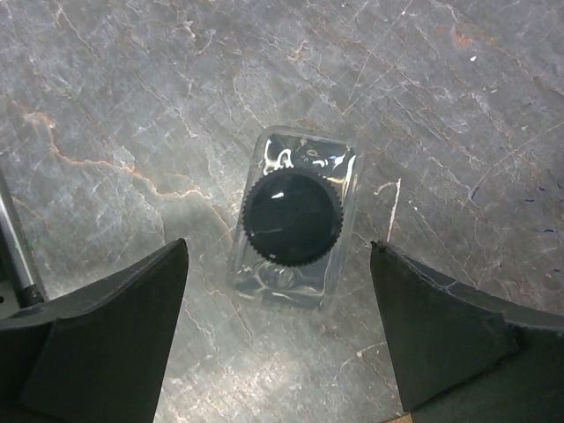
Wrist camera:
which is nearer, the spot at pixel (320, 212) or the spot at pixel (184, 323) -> spot at pixel (320, 212)
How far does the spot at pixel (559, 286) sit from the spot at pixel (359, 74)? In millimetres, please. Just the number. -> 237
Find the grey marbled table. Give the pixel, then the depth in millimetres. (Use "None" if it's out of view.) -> (132, 106), 324 mm
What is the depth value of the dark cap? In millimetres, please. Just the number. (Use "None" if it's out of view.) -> 118
